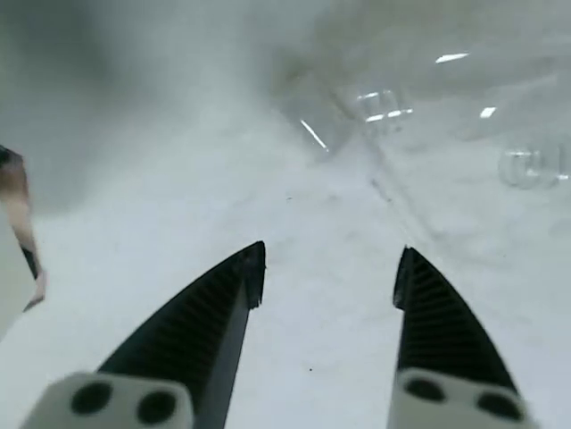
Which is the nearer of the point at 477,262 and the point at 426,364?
the point at 426,364

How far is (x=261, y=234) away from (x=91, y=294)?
0.285 ft

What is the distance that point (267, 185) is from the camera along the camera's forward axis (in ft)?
0.578

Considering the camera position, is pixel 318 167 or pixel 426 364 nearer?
pixel 426 364

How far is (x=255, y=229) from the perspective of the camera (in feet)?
0.608

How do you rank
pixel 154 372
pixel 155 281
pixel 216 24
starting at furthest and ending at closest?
pixel 155 281 → pixel 216 24 → pixel 154 372

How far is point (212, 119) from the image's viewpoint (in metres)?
0.159

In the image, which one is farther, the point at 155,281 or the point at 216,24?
the point at 155,281

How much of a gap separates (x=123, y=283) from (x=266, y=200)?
0.262 feet

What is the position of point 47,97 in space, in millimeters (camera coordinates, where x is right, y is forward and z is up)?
(-89, 146, 42)

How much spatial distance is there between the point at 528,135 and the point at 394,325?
0.369 ft

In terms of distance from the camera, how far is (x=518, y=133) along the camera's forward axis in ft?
0.572

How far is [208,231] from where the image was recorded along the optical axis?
183 millimetres

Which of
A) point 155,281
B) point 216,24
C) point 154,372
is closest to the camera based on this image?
point 154,372

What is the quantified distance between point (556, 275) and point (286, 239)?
0.464ft

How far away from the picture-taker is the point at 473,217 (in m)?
0.190

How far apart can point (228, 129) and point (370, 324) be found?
126 mm

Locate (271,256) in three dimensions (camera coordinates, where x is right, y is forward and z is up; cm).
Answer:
(-1.1, 19.5, -2.0)

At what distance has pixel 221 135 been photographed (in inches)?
6.43

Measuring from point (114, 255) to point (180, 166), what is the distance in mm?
54

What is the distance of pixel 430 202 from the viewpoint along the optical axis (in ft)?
0.610

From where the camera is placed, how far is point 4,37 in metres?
0.135

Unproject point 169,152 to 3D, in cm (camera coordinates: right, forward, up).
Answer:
(-5.1, 16.4, 2.5)
